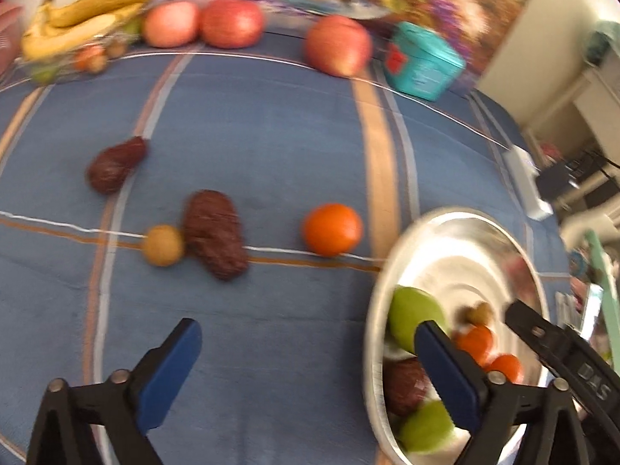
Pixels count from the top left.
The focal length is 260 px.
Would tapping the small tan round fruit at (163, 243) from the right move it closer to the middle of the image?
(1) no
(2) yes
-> 1
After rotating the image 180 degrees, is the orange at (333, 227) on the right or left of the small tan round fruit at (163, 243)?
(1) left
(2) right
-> 1
